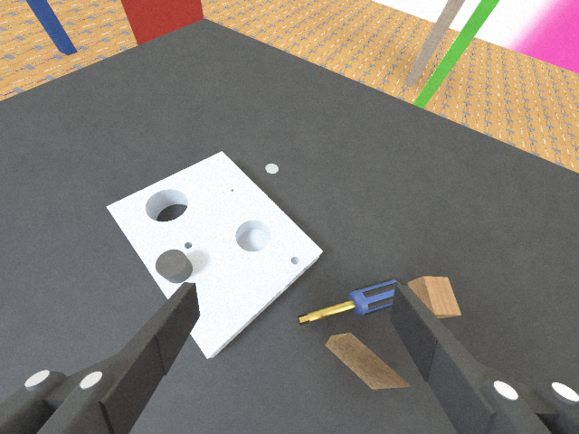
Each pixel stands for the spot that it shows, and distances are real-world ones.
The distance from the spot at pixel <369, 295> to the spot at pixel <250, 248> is 5.5 inches.
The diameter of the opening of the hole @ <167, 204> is 1.7 inches.
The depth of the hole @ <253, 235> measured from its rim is 0.9 inches.
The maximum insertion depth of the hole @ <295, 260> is 0.4 inches.
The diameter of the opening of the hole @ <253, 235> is 1.5 inches.
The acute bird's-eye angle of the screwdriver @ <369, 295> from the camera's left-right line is 16 deg.
